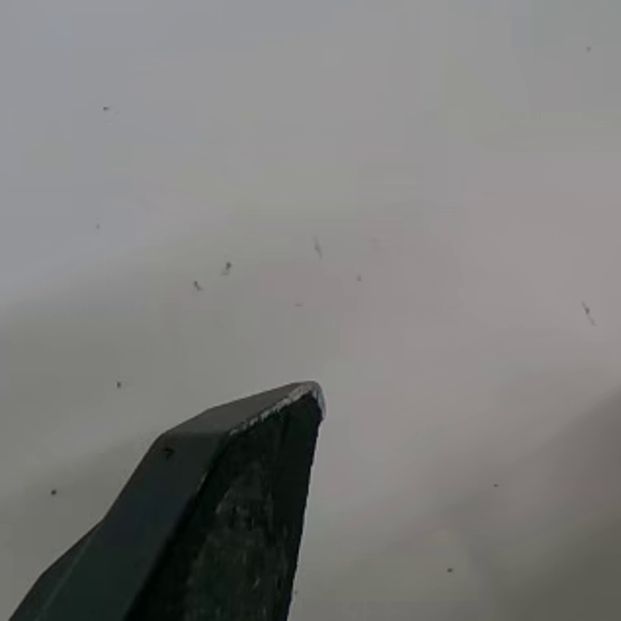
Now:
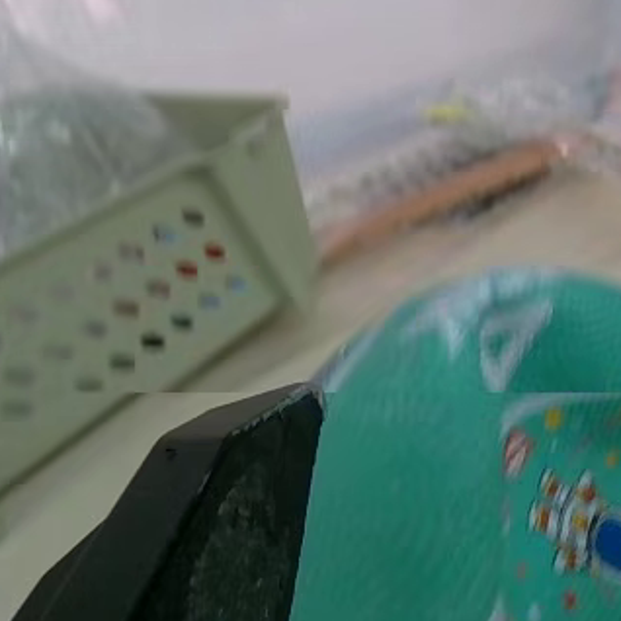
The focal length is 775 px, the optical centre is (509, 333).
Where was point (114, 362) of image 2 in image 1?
out of view
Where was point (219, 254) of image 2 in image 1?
out of view
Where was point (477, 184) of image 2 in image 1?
out of view
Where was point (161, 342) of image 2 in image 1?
out of view
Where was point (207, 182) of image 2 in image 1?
out of view
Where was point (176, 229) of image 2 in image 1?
out of view
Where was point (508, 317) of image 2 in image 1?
out of view
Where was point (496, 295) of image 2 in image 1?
out of view
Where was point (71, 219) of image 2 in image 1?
out of view
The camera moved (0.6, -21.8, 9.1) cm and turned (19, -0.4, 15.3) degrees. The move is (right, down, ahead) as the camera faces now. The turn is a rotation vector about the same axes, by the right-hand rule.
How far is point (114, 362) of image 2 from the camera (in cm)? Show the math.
Match in image 1: out of view, so can't triangulate
Depth by eye ~ 34.4 cm
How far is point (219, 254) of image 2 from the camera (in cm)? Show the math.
Match in image 1: out of view, so can't triangulate
Depth by eye ~ 38.3 cm
